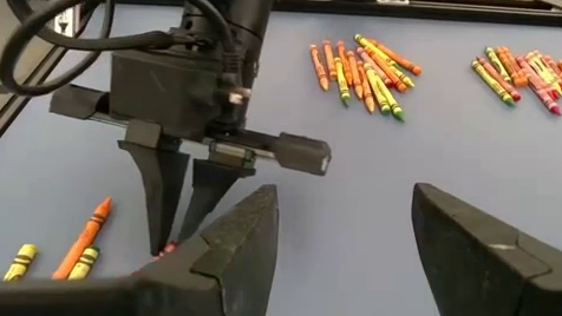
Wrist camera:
Between pixel [39, 110] and pixel [59, 143], how far is it (mm)? A rough figure will do.
56 mm

Between pixel [222, 203] and pixel [287, 295], how far is it (mm)? A rough figure will do.
90 mm

Between pixel [403, 202] and pixel [537, 20], how far is it (mm)? A rough figure will do.
473 mm

Camera-to-pixel [403, 202] range (mm)? A rough figure will do.
311 mm

